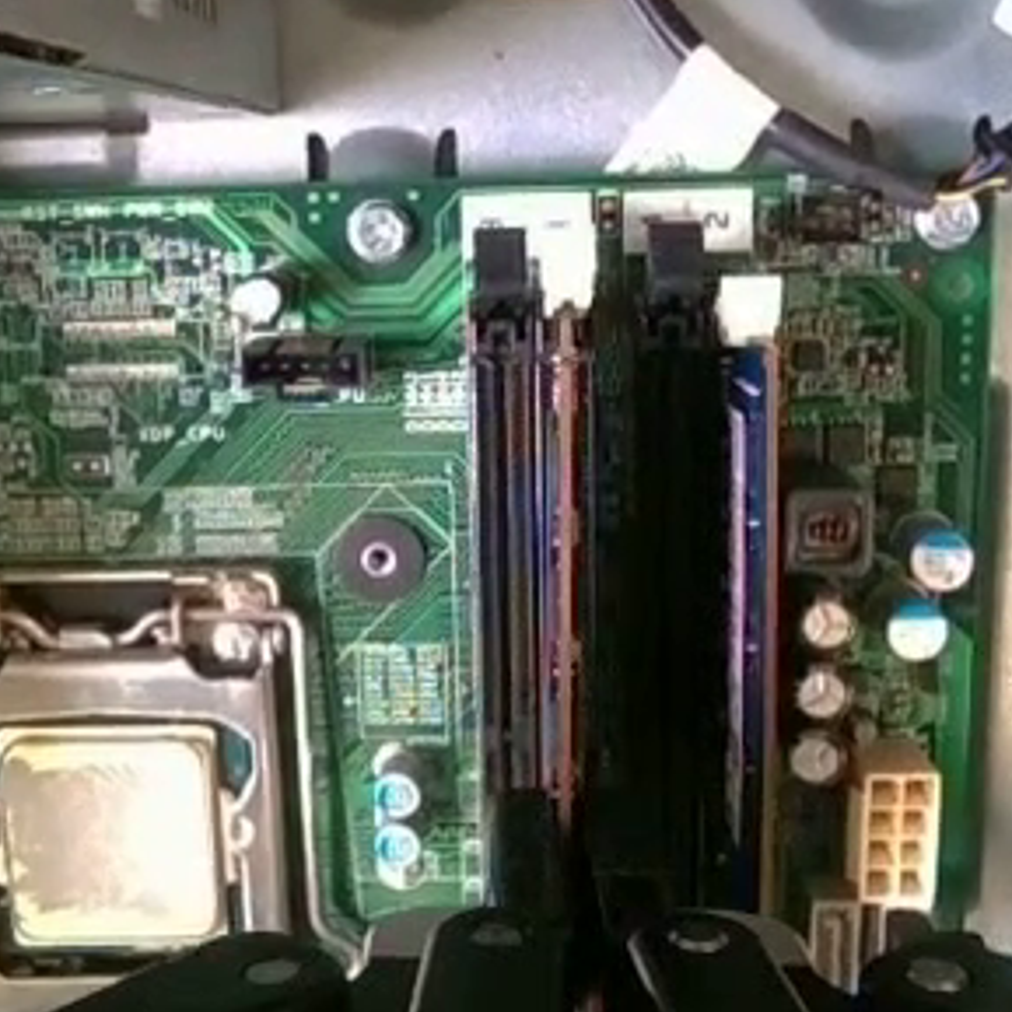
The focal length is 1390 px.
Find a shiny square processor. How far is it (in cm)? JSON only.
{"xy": [113, 838], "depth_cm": 18.9}
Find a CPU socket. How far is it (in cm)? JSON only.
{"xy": [120, 709], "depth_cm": 18.6}
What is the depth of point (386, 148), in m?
0.185
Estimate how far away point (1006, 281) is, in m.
0.185
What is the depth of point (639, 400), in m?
0.156
